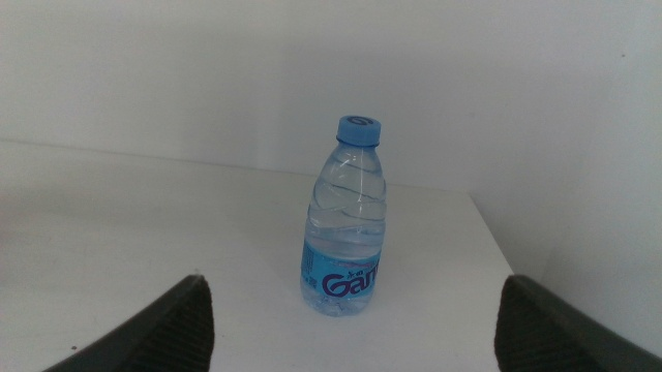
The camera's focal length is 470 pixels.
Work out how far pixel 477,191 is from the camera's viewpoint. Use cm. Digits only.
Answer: 65.6
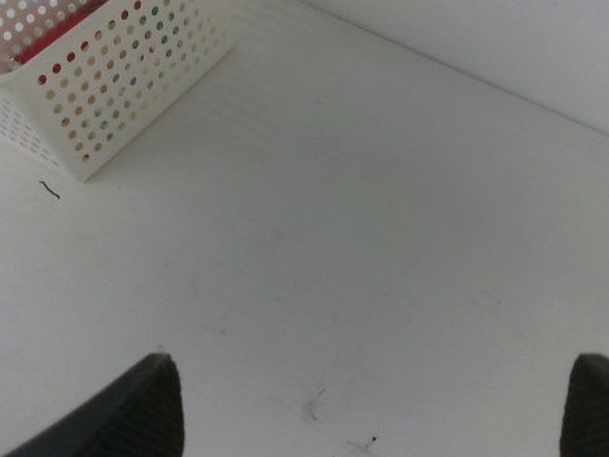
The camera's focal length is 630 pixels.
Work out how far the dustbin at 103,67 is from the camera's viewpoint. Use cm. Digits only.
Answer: 55.8
